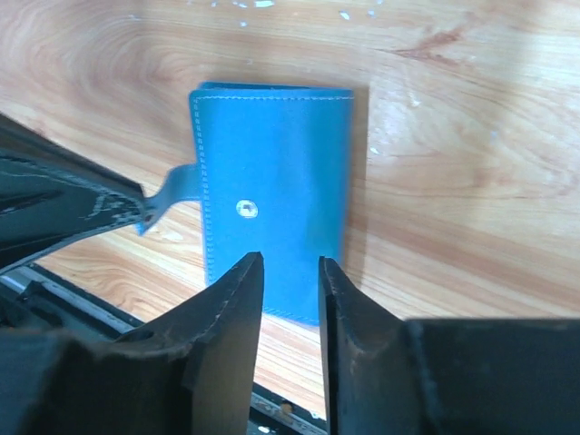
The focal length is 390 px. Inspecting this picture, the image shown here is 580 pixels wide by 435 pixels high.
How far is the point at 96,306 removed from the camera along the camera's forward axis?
312 millimetres

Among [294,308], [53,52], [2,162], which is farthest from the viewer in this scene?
[53,52]

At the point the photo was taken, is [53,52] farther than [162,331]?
Yes

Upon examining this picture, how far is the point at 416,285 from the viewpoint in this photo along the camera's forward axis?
17.2 centimetres

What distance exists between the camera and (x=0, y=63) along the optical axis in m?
0.271

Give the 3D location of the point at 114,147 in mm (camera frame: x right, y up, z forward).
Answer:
(-107, 43, 241)

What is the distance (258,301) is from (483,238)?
9.2 cm

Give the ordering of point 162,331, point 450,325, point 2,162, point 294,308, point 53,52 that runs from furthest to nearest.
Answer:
point 53,52 → point 294,308 → point 2,162 → point 162,331 → point 450,325

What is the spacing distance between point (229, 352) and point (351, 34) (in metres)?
0.126

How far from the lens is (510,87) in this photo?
132mm

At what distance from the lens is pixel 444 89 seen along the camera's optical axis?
0.142 metres

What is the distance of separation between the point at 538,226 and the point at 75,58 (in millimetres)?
258

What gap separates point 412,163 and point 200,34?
0.117 m

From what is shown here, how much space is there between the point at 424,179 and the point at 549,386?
0.134m

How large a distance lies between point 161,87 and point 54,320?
9.54 inches

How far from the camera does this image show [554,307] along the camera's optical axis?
146 mm

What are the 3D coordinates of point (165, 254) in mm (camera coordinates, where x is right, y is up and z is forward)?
(-78, -23, 249)

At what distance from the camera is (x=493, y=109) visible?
13.6 cm

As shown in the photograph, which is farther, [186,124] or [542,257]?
[186,124]

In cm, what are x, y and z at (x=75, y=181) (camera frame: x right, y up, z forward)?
(-7.9, 1.3, 14.6)

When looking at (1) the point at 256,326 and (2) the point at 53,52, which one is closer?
(1) the point at 256,326

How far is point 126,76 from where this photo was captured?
0.716ft

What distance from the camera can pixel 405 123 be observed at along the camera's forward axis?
0.153 meters
